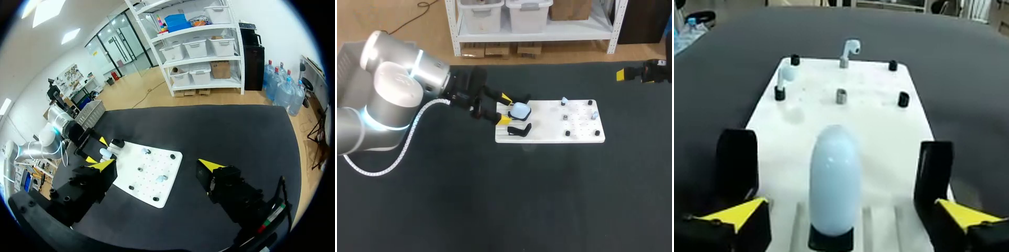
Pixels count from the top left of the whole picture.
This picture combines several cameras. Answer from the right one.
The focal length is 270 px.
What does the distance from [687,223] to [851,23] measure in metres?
0.503

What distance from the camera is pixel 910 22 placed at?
0.559m

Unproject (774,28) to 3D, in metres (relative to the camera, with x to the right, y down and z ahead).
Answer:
(-0.124, -0.176, 0.465)

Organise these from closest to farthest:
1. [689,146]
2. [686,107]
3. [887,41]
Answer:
1. [689,146]
2. [686,107]
3. [887,41]

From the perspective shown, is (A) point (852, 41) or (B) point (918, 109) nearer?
(B) point (918, 109)

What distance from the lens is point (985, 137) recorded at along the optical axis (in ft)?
0.764

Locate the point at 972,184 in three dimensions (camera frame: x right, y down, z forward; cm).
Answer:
(9.8, 4.6, 18.5)

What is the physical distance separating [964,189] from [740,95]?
23.1 centimetres

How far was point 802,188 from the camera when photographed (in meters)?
0.172

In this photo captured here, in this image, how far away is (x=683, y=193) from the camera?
165 mm

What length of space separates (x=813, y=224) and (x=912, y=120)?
0.152 meters

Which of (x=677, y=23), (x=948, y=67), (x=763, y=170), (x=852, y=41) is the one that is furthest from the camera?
(x=677, y=23)

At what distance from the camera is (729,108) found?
0.824ft

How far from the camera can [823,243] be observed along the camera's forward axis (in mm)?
116

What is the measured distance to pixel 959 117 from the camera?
0.258 m

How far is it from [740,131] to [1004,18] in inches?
83.46

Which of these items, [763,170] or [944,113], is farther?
[944,113]

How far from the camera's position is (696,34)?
1.483 m

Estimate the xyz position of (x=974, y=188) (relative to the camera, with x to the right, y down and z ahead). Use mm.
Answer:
(99, 49, 182)

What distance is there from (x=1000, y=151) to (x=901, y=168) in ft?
0.345

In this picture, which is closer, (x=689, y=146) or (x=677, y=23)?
(x=689, y=146)

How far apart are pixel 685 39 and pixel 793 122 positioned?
159.5 cm

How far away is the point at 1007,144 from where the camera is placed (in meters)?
0.224
